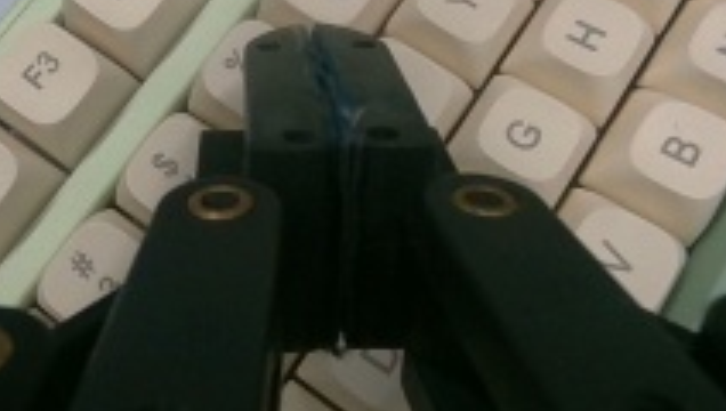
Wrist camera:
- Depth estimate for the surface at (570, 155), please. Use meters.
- Approximately 0.110 metres.
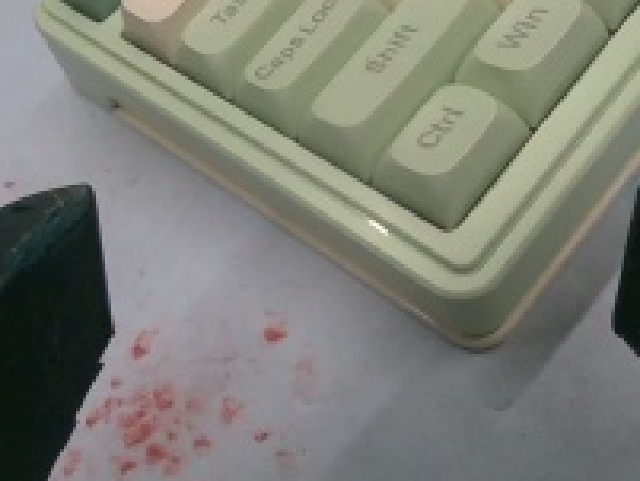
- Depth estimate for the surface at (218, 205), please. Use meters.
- Approximately 0.164 metres.
